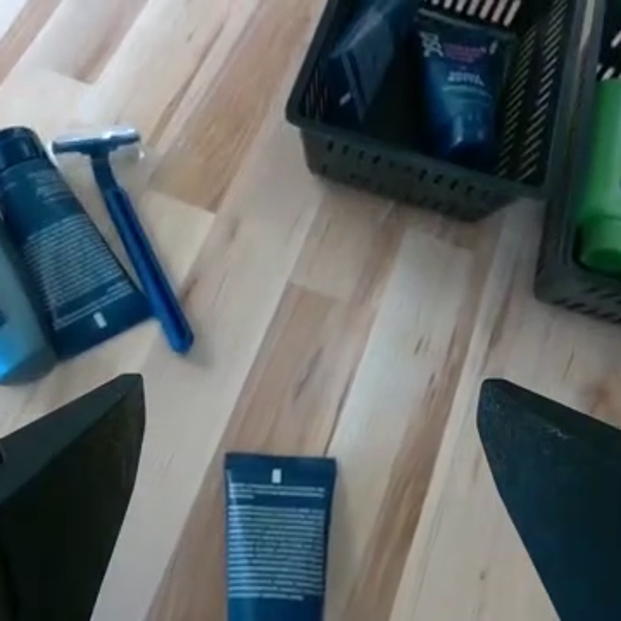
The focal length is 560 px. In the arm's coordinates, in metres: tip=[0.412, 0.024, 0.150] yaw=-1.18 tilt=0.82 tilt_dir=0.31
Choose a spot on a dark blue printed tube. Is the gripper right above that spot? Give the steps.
Dark blue printed tube: at (280, 489)
Where the gripper would land: (261, 503)
Gap right in the picture ≈ 0.008 m
Gap up in the picture ≈ 0.006 m
Picture right, in the arm's axes = (cos(yaw), sin(yaw)) = (cos(-1.18), sin(-1.18)) = (0.381, -0.925)
Picture up, in the arm's axes = (-sin(yaw), cos(yaw)) = (0.925, 0.381)
Move = gap right · picture right + gap up · picture up = 0.008 · (0.381, -0.925) + 0.006 · (0.925, 0.381) = (0.009, -0.005) m
New position = tip + move = (0.412, 0.024) + (0.009, -0.005) = (0.421, 0.019) m
Length of the move = √(0.009² + (-0.005)²) = 0.010 m
Lined up (within 0.02 m)? 0.010 < 0.02, so yes
